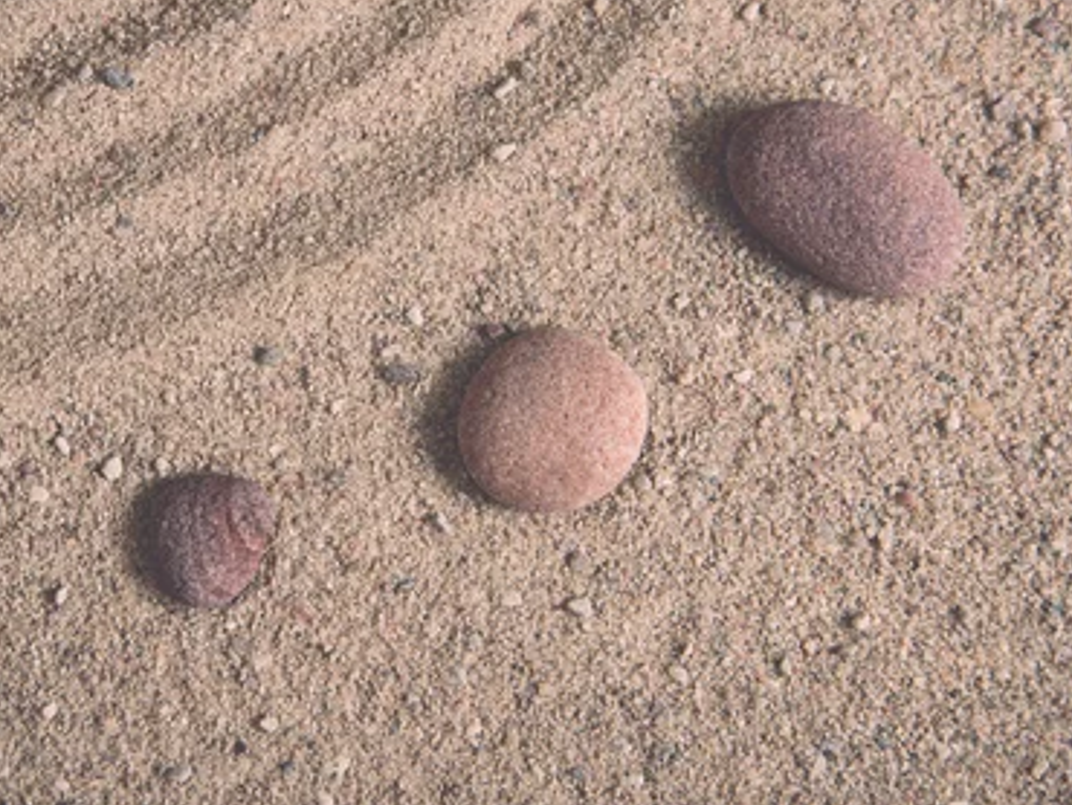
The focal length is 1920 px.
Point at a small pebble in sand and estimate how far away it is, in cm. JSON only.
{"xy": [847, 198], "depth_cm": 28.7}
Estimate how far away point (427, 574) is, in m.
0.294
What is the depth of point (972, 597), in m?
0.294
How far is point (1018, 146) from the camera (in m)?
0.301
